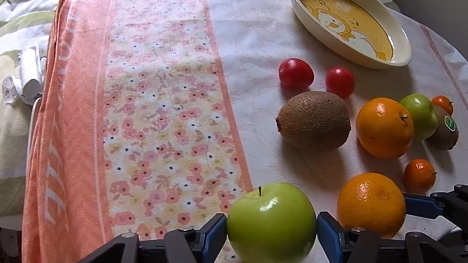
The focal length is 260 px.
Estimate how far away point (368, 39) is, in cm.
33.2
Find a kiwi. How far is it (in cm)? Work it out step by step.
Pixel: (312, 120)
Endpoints: (313, 91), (313, 150)
Size in the image = 150 - 91 = 59 px
Real size ≈ 4.8 cm
Depth = focal length × real size / size in the image = 260 × 4.8 / 59 = 21.2 cm
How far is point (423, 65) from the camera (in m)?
0.384
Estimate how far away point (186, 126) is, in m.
0.198
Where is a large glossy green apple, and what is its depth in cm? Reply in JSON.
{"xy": [271, 223], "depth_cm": 13.0}
